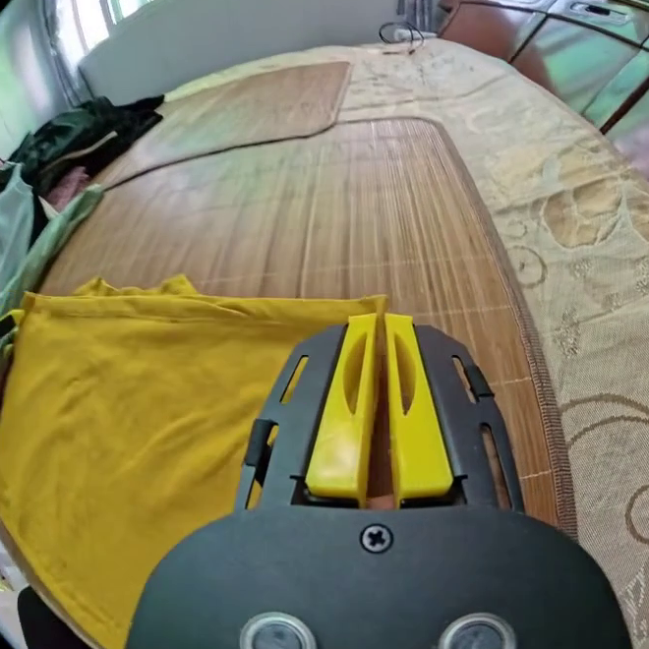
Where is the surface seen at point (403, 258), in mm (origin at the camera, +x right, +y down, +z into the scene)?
(78, -68, 264)

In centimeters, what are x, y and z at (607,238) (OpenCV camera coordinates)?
(27.4, -9.1, 16.8)

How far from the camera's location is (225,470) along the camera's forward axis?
0.19 metres

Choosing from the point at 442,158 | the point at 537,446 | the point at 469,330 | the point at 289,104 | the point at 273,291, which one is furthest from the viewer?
the point at 289,104

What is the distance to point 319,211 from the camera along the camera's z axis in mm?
324

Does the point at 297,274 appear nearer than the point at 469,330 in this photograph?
No

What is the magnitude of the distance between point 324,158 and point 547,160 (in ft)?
1.06

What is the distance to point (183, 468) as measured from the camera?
7.84 inches

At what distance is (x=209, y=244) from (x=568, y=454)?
43.3 centimetres

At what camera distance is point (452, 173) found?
1.035ft

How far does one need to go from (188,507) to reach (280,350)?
0.506 feet

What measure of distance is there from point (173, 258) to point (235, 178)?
0.17 metres

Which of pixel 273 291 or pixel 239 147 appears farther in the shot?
pixel 239 147

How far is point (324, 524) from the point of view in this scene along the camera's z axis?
4.7 cm

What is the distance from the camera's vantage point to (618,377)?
0.446 feet

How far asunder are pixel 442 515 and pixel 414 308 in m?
0.21

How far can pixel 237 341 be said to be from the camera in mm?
245

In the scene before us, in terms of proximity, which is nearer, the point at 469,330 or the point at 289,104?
the point at 469,330

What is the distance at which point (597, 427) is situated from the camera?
13.5 centimetres

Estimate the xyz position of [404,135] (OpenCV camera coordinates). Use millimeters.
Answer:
(120, -320, 386)

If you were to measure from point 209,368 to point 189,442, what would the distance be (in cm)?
6.7

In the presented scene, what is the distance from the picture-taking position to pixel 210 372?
236mm

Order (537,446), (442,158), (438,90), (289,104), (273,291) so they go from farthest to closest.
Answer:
1. (289,104)
2. (438,90)
3. (442,158)
4. (273,291)
5. (537,446)
